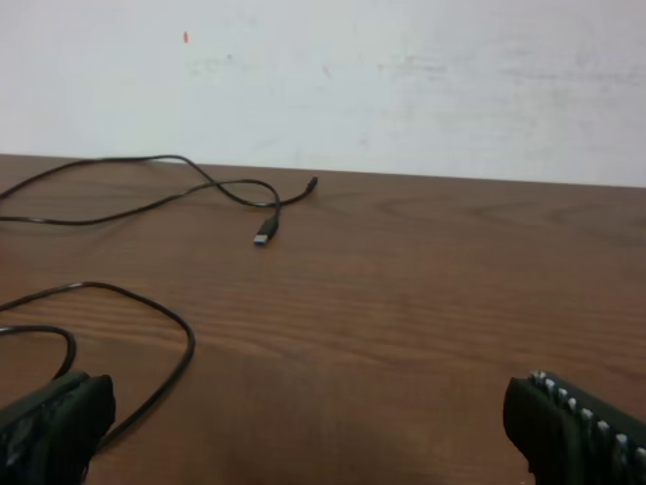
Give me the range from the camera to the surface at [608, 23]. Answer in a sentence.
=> It's roughly 50.7 cm from the lens.
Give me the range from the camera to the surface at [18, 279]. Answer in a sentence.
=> It's roughly 38.1 cm from the lens.
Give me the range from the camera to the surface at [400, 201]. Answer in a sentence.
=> It's roughly 54.0 cm from the lens.
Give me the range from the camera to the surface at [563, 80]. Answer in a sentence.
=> It's roughly 54.0 cm from the lens.
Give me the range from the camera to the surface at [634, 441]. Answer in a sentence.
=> It's roughly 6.5 cm from the lens.
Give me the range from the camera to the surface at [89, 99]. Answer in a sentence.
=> It's roughly 57.7 cm from the lens.
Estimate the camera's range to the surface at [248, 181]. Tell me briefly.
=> 57.0 cm or so.
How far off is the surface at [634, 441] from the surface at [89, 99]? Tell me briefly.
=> About 66.4 cm.
